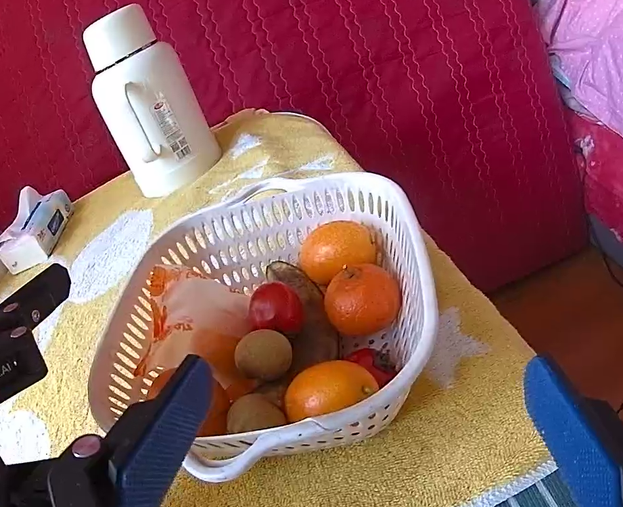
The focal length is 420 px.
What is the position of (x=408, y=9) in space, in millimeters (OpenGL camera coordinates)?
(211, 572, -837)

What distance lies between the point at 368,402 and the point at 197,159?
45.8 centimetres

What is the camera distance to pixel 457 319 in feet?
0.752

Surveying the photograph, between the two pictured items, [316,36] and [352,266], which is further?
[316,36]

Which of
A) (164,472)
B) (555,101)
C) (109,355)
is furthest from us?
(555,101)

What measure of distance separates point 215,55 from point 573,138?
994 millimetres

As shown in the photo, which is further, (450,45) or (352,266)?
(450,45)

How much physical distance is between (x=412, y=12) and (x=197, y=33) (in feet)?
1.646

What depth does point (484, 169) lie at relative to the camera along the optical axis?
3.176 ft

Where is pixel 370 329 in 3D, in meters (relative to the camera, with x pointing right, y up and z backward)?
(0.029, -0.039, -0.207)

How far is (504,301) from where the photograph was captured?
107.1 centimetres

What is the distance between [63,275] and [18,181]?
3.134 feet

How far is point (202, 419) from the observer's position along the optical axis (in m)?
0.107

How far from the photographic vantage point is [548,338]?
921 mm

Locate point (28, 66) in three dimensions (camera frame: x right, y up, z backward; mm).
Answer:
(-722, 448, -781)

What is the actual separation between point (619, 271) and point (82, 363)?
4.068ft

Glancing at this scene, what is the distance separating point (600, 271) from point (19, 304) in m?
1.273

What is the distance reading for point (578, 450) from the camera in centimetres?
7.2

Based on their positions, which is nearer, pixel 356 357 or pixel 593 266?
pixel 356 357

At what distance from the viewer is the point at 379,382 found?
0.182 m

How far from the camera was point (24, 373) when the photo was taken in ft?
0.394

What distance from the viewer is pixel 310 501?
0.168 metres

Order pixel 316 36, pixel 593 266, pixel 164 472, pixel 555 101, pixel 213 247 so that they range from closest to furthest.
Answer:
pixel 164 472 < pixel 213 247 < pixel 316 36 < pixel 555 101 < pixel 593 266
